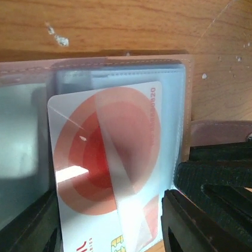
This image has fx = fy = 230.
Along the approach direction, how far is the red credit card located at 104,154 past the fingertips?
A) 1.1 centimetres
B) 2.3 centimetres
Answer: A)
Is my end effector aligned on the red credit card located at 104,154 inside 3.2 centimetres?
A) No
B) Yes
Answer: B)
